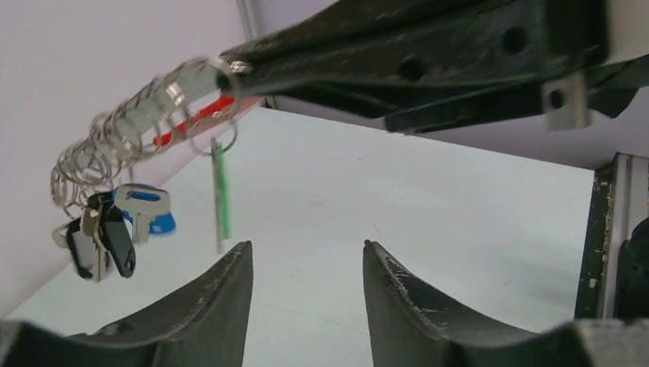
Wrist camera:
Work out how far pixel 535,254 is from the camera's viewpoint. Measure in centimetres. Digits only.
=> 56.3
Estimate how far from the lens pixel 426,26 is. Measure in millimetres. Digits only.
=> 137
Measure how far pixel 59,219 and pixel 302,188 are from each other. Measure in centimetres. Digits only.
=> 39.3
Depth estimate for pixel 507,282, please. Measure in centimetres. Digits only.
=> 53.4
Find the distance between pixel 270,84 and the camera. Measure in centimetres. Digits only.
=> 16.1
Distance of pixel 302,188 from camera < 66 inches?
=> yes
